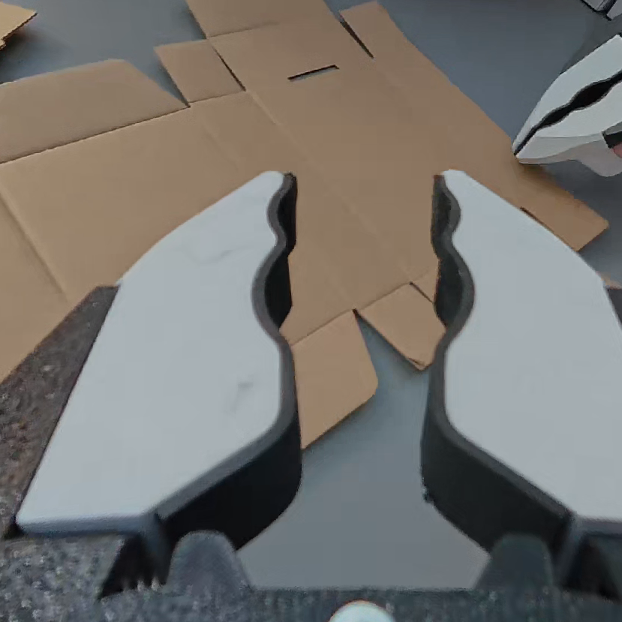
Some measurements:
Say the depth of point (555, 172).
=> 38.6 centimeters
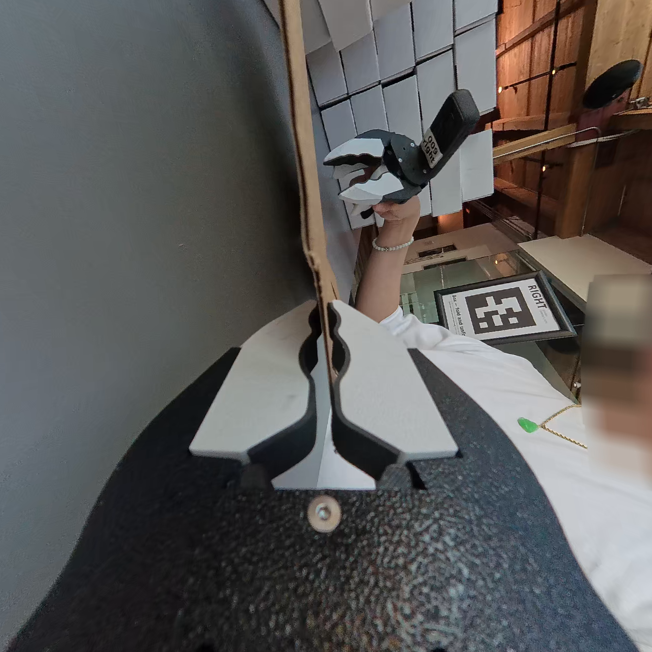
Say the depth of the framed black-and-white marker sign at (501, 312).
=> 81.4 centimeters
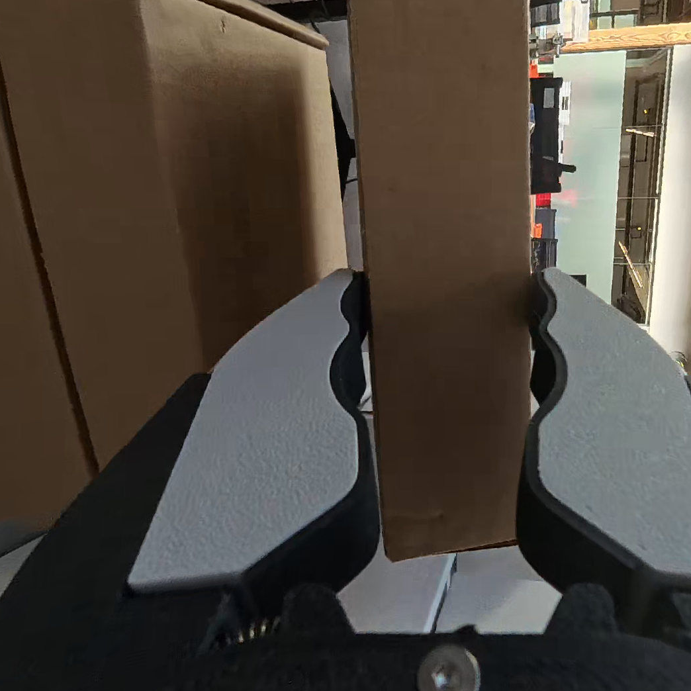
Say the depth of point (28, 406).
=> 17.6 centimeters
